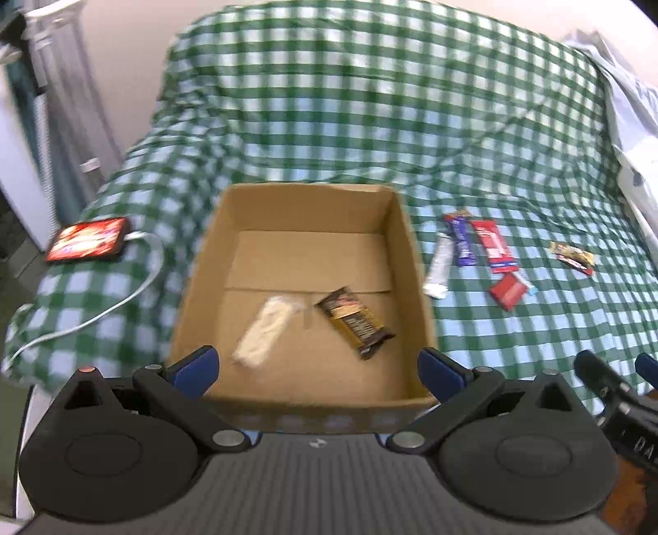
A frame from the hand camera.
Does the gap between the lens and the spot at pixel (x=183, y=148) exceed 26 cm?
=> yes
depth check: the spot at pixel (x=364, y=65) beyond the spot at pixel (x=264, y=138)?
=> no
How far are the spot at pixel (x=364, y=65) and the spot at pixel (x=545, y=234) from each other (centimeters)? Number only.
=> 56.4
